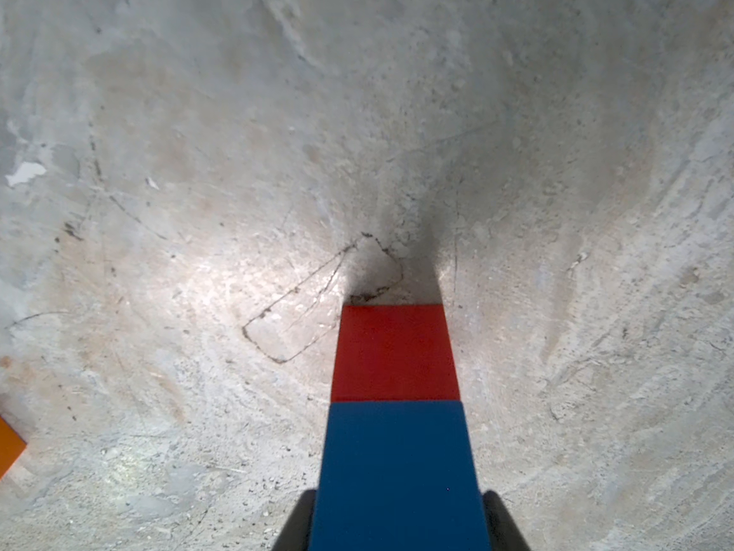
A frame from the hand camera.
**Given 9.6 inches, is the surface at (684, 469) nearer the camera than that? Reply YES or NO.**
YES

**Which is the far one, the surface at (43, 99) or the surface at (166, 342)?**
surface at (166, 342)

**What distance separates the surface at (696, 293) from the camera? Measure in inches. Roughly is fine. Leave out the unit.**
5

**Camera distance of the surface at (461, 300)? Measure in inches. Roughly is fine. Leave out the unit.**
5

**i need the depth for the surface at (313, 300)
Measure in inches. Roughly is fine. Leave out the unit.**
5

**Guess how far the surface at (538, 272) is from the lens. Measure in inches. Roughly is fine. Leave out the unit.**
5

**need distance the surface at (461, 300) to the surface at (684, 469)
Measure in inches. Roughly is fine. Leave out the unit.**
5

